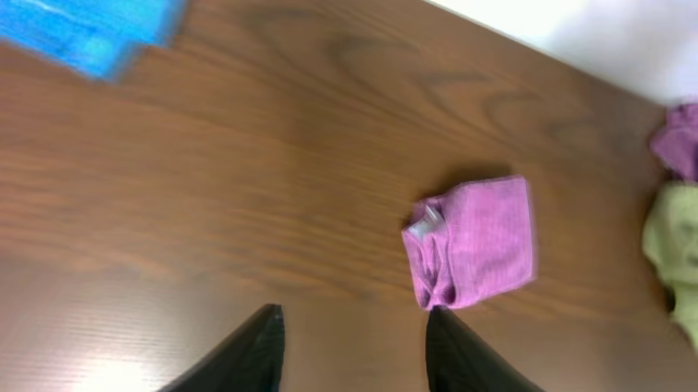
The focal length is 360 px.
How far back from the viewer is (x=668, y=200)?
0.51 m

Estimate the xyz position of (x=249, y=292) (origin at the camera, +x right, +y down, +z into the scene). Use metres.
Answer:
(-0.094, 0.088, 0.325)

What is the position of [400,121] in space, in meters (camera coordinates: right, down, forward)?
(0.055, -0.084, 0.395)

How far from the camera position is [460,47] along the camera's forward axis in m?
0.43

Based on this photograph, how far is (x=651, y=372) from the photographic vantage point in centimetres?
50.7

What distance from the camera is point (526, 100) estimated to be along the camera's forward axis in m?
0.46

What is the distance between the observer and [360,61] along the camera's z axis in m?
0.38

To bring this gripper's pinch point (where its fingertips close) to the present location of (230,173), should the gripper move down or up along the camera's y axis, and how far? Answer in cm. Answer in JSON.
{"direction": "up", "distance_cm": 5.5}

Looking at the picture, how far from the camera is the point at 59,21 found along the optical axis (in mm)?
270

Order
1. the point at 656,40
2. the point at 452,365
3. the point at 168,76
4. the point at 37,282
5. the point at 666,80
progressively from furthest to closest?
1. the point at 666,80
2. the point at 656,40
3. the point at 168,76
4. the point at 37,282
5. the point at 452,365

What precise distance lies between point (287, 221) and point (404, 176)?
0.450 feet

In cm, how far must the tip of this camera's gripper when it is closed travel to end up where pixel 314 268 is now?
25.8

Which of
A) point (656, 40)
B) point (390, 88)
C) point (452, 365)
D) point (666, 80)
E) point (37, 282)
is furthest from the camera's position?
point (666, 80)

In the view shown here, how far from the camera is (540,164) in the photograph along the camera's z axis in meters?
0.46

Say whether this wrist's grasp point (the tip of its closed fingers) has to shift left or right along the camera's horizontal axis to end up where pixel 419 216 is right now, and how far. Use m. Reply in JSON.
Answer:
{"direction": "right", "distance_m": 0.076}

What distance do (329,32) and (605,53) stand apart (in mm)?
392

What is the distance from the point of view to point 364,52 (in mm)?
386

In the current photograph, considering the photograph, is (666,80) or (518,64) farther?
(666,80)

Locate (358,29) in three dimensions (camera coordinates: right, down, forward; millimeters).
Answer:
(7, -182, 386)

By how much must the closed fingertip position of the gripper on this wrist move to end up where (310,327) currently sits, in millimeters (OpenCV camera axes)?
(-39, 93, 248)

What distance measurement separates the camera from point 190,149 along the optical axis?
0.32 meters

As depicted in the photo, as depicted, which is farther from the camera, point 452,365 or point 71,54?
point 71,54

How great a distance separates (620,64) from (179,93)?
579 mm

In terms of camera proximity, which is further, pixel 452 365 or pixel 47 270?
pixel 47 270

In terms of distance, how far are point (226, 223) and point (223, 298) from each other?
0.07 m

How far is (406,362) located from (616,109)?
483 mm

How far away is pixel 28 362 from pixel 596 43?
693 millimetres
